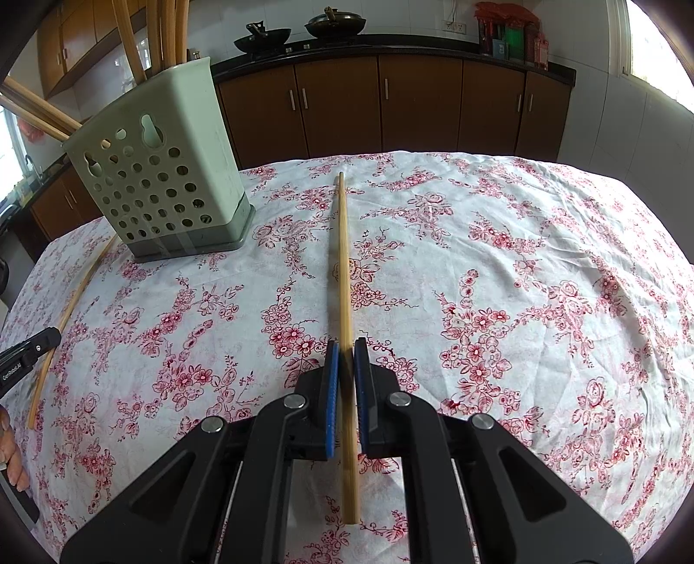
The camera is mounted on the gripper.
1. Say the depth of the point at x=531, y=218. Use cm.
19.5 centimeters
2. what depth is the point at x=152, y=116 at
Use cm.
10.3 centimeters
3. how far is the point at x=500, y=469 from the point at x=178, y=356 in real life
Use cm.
16.6 centimeters
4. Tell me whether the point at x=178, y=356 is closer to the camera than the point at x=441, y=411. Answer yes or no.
No
